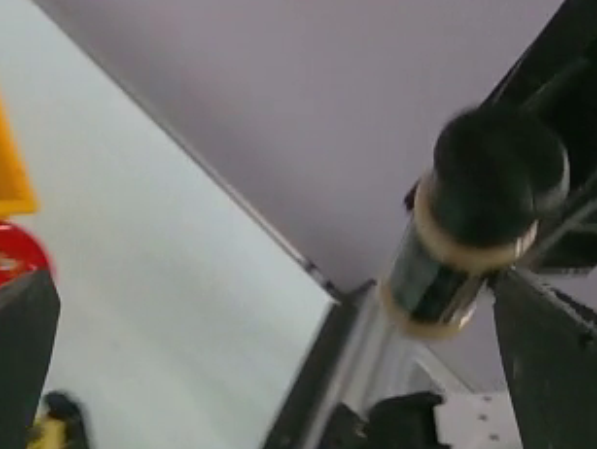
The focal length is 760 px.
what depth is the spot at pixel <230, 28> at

approx. 870 millimeters

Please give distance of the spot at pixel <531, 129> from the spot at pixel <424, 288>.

approx. 70 millimeters

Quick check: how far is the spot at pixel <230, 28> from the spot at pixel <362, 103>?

approx. 176 millimeters

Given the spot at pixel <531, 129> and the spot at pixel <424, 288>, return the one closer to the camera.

the spot at pixel <531, 129>

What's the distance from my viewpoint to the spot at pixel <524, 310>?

approx. 133 millimeters

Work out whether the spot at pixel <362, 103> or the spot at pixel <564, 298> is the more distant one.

the spot at pixel <362, 103>

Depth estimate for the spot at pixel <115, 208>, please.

approx. 745 millimeters

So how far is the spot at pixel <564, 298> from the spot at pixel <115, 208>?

approx. 661 millimeters

